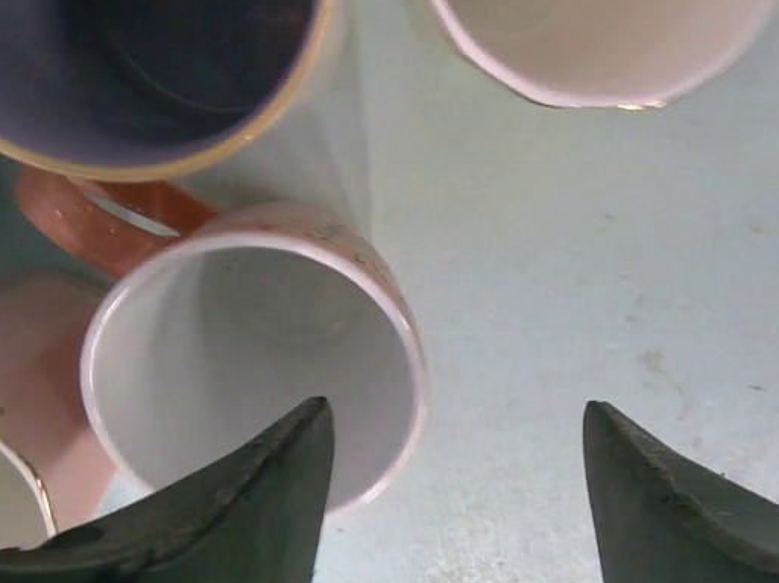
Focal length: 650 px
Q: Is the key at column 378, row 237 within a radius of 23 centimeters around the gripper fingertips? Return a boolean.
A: This photo doesn't show any key.
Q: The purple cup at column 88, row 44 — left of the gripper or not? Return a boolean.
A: True
